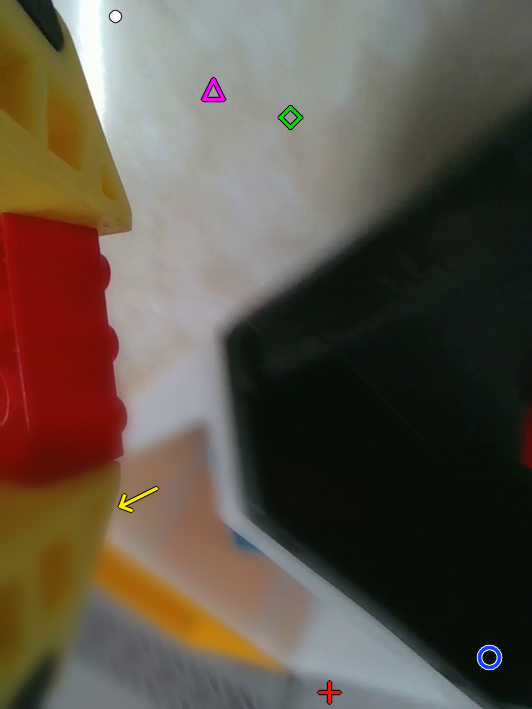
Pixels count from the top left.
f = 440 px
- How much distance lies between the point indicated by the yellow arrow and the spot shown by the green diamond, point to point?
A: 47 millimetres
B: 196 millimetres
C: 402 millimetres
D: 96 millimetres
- B: 196 millimetres
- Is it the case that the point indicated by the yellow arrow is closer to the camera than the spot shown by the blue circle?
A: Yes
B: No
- B: No
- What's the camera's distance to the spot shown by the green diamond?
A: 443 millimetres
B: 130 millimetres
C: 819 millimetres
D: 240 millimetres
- B: 130 millimetres
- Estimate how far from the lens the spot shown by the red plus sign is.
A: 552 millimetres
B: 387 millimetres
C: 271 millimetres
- A: 552 millimetres
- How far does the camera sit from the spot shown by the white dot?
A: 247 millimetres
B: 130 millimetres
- B: 130 millimetres
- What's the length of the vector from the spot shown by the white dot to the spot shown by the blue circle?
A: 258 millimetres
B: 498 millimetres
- A: 258 millimetres
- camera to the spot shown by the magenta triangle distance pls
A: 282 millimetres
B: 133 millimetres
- B: 133 millimetres
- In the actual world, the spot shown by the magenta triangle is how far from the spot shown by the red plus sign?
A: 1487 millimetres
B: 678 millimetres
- B: 678 millimetres
